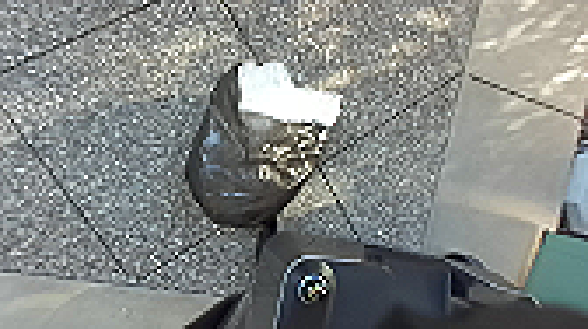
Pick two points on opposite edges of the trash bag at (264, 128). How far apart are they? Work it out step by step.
Real size ≈ 36.1 cm
Edges: (226, 221), (286, 76)
Apparent size = √((286 - 226)² + (221 - 76)²) = 157 px
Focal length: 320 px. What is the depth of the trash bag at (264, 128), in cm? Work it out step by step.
Distance = focal length · real size / apparent size = 320 · 36.1 / 157 = 73.6 cm
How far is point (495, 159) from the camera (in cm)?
114.3
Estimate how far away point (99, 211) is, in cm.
77.7
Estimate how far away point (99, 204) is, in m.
0.778
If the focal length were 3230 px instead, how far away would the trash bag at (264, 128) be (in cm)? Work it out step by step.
Distance = focal length · real size / apparent size = 3230 · 36.1 / 157 = 742.7 cm
